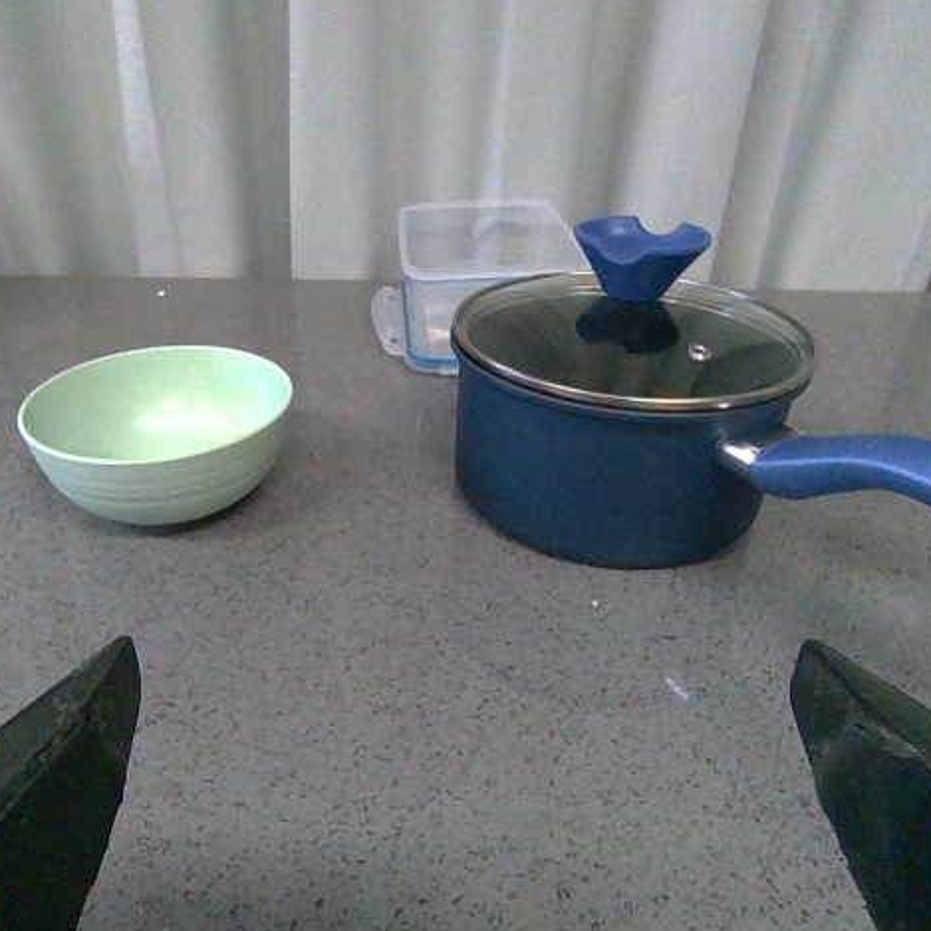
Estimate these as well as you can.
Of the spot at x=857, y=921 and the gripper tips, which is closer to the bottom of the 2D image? The spot at x=857, y=921 is nearer the bottom of the 2D image than the gripper tips.
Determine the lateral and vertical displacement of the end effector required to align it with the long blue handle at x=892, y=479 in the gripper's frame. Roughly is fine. Move 164 mm to the right and 63 mm down.
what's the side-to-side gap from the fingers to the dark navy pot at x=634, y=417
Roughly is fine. Looks like 90 mm to the right.
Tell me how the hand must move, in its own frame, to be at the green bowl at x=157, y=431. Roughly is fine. Using the gripper's own axes, the move from the fingertips to the green bowl at x=157, y=431 is 140 mm to the left, 131 mm down and 329 mm forward.
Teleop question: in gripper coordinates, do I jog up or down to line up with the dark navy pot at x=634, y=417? For pointing at the dark navy pot at x=634, y=417, the required vertical shift in the end effector's frame is down.
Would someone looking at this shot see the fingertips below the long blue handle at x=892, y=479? Yes.
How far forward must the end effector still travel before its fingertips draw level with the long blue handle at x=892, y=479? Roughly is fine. Around 157 mm forward.
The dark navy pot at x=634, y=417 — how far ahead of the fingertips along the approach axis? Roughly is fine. Estimated 210 mm.
